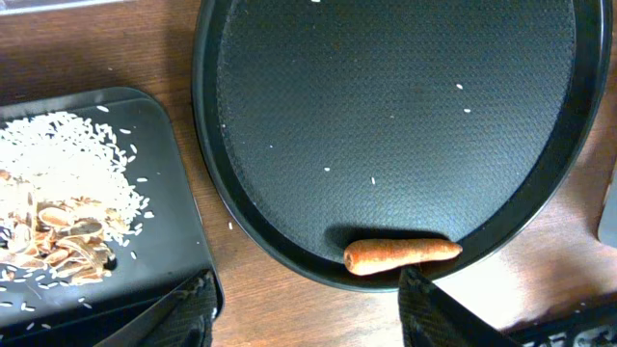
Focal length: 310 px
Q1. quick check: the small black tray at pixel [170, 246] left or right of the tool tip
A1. For the small black tray at pixel [170, 246], it's left.

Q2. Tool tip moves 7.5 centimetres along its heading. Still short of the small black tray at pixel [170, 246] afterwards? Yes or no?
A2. Yes.

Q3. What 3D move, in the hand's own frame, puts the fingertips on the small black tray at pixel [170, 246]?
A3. The hand-frame displacement from the fingertips to the small black tray at pixel [170, 246] is 11.6 centimetres left, 9.6 centimetres down and 13.7 centimetres forward.

